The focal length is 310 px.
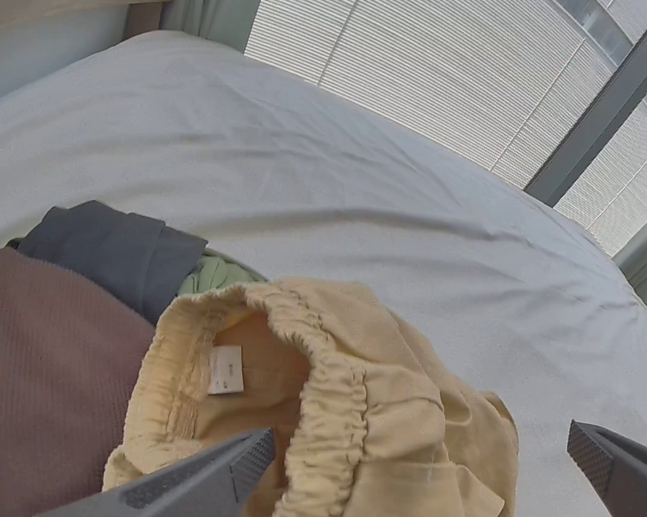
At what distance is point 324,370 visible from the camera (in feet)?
0.350

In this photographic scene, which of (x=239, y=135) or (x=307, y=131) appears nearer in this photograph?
(x=239, y=135)

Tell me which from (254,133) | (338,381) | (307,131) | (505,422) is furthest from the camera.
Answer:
(307,131)

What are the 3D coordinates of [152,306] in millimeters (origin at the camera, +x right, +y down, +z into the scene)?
(-115, 30, 205)

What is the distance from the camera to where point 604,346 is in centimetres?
44.8

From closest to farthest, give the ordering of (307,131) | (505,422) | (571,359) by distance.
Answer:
(505,422) < (571,359) < (307,131)

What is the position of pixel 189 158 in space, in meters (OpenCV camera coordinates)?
(-0.179, -0.130, 0.407)

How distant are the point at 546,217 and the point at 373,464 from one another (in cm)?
119.0

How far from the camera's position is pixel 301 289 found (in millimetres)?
160

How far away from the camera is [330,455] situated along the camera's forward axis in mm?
95

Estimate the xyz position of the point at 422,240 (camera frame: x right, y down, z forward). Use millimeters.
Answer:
(150, -28, 466)

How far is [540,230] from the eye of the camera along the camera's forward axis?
0.798 metres

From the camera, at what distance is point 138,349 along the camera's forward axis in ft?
0.597

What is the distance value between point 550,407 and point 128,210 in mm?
532

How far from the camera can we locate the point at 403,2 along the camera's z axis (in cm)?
85.3

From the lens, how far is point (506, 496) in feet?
0.556

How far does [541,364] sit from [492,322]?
96mm

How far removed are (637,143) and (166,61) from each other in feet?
5.760

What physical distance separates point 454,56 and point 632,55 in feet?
2.700

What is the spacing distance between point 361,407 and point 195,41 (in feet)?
3.422

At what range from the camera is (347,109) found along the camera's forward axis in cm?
85.1

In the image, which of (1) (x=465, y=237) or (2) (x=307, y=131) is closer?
(1) (x=465, y=237)

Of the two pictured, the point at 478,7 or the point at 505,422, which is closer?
the point at 505,422
